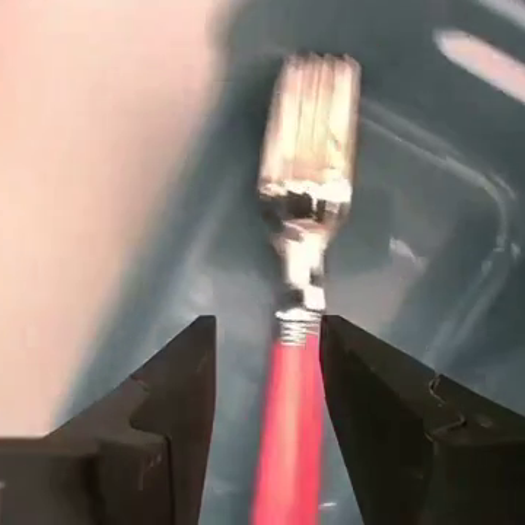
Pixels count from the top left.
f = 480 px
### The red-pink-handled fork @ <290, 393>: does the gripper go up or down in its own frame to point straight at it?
Down.

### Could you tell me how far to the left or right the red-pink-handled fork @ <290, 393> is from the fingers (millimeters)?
Right: 10 mm.

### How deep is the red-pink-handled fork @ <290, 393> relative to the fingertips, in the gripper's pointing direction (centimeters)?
Approximately 6.0 cm.

